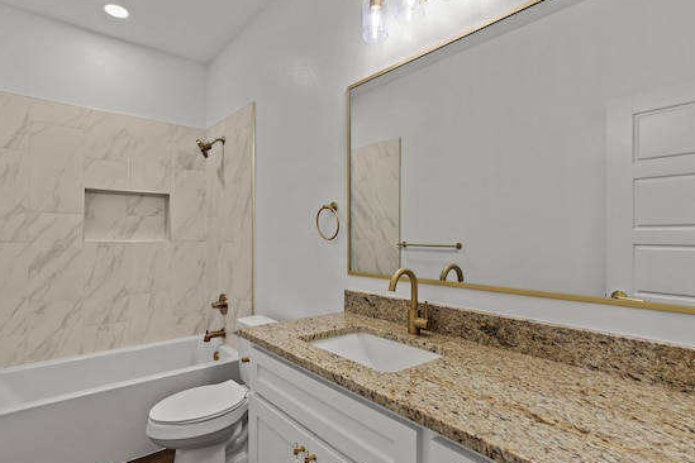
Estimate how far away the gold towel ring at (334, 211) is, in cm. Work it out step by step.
Endpoints: (325, 204), (330, 240)
Real span: about 17.6 cm
Span in pixels = sqrt((330 - 325)^2 + (240 - 204)^2) = 36 px
Focal length: about 370 px
Depth = focal length * real span / span in pixels = 370 * 17.6 / 36 = 180.9 cm
